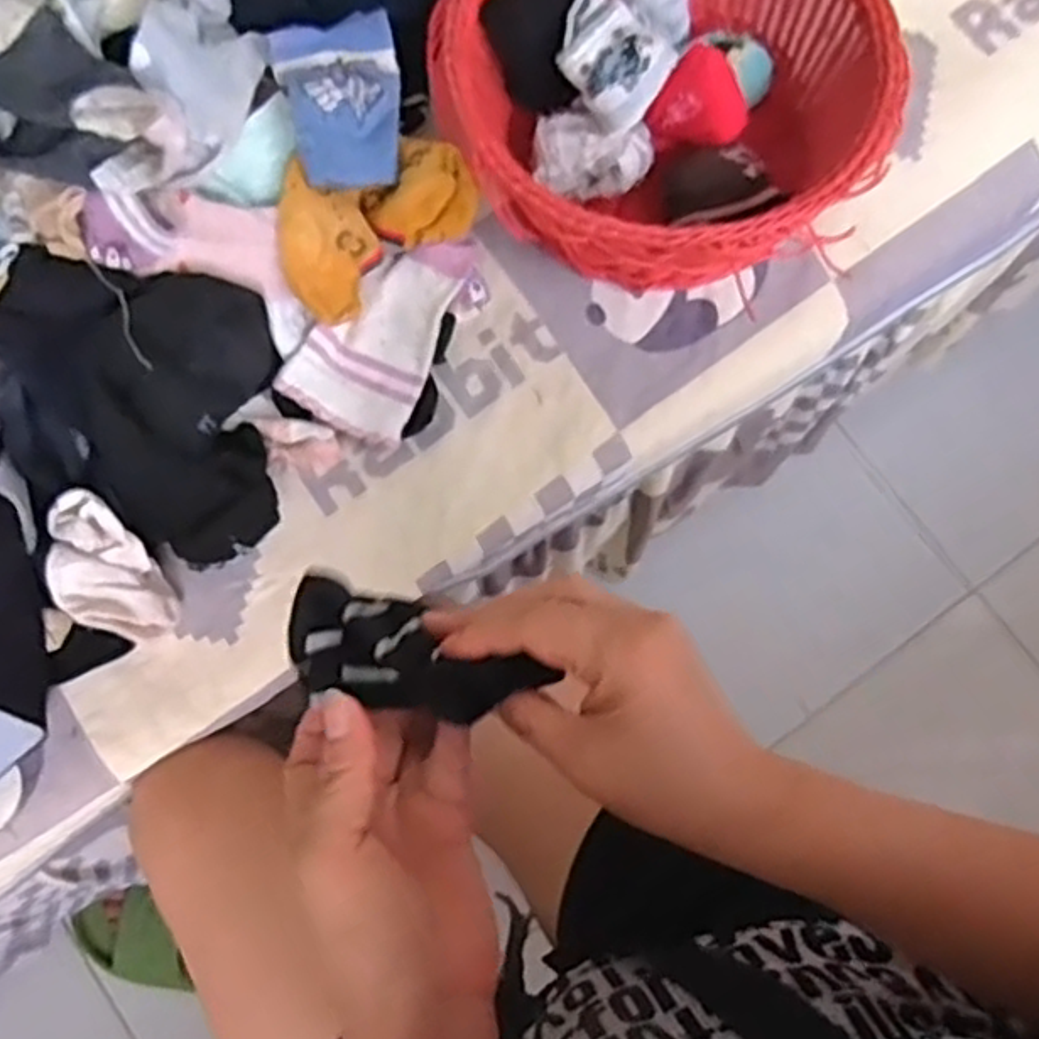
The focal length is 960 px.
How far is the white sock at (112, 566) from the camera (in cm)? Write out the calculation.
Edge pixels: (53, 503), (174, 632)
Physical size ≈ 10.5 cm
Apparent size = √((174 - 53)² + (632 - 503)²) = 177 px
Distance = focal length × physical size / apparent size = 960 × 10.5 / 177 = 56.9 cm
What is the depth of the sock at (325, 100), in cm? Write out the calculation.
Edge pixels: (357, 12), (356, 191)
Physical size ≈ 10.6 cm
Apparent size = √((357 - 356)² + (191 - 12)²) = 179 px
Distance = focal length × physical size / apparent size = 960 × 10.6 / 179 = 56.8 cm
